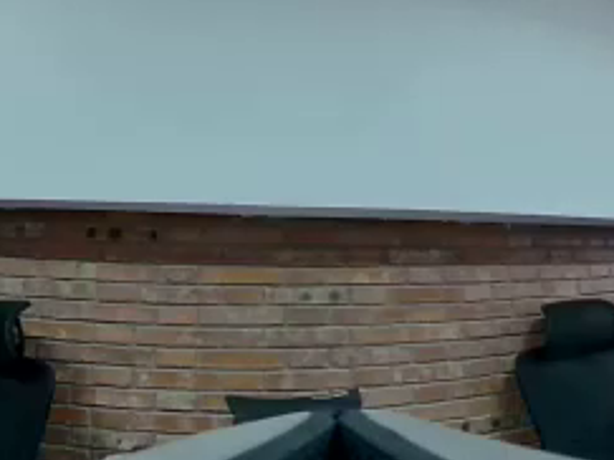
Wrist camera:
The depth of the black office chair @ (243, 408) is 732 mm.
